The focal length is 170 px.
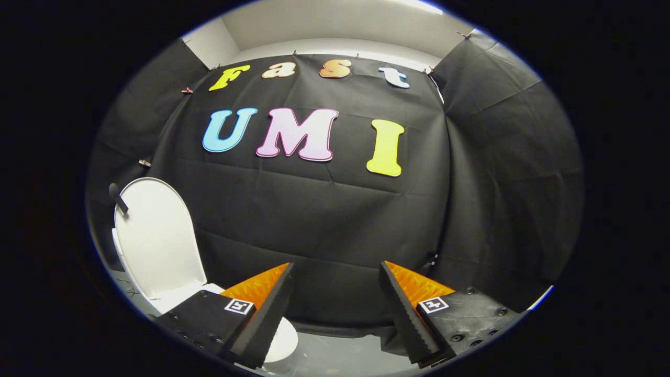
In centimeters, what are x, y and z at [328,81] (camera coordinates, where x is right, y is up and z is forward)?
(-6.7, 81.0, 84.0)

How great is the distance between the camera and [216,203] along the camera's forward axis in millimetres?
671

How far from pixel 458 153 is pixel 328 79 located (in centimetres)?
90.9

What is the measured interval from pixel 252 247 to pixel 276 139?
57.3 cm

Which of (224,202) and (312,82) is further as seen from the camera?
(312,82)

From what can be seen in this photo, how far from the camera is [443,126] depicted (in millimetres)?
786

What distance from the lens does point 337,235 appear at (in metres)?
0.659

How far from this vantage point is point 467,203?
62.2 centimetres

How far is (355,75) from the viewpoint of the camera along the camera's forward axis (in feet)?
2.828

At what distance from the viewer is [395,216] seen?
0.681 meters

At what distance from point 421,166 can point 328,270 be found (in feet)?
2.197

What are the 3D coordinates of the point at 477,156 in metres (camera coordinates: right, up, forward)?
(0.643, 0.208, 0.585)

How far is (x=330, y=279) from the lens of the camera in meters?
0.622

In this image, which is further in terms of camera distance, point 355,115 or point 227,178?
point 355,115

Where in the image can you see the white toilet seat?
(283,340)

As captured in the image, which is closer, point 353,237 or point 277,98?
point 353,237

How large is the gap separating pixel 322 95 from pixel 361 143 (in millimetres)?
433

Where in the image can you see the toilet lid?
(156, 235)

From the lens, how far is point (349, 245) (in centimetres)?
65.3

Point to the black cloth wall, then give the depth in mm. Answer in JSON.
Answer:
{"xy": [324, 220], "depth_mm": 668}
